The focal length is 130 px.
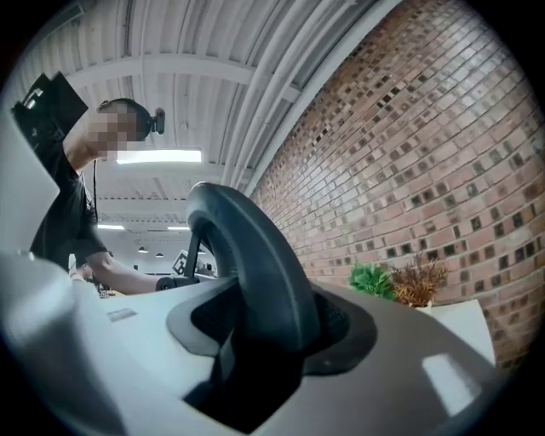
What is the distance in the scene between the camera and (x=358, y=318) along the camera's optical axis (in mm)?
42

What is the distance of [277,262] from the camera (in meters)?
0.065

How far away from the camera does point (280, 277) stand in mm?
63

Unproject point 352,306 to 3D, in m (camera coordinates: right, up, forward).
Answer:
(0.041, -0.047, 0.051)

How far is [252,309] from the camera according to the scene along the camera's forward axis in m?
0.071

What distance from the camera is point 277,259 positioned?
65mm

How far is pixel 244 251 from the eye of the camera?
0.073m

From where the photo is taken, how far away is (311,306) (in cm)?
6.1

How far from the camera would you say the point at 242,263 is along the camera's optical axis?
0.074 meters

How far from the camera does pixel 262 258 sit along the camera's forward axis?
0.068m
